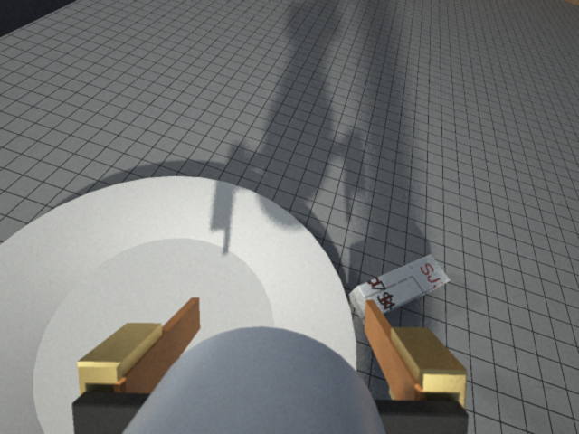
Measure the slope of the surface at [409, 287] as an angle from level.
0 deg
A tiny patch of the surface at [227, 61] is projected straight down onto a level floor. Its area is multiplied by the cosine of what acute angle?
0 deg
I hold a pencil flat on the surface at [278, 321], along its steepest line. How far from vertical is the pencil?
73 deg
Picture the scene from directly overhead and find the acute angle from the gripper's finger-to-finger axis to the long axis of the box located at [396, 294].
26 deg
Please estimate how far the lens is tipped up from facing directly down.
35 deg
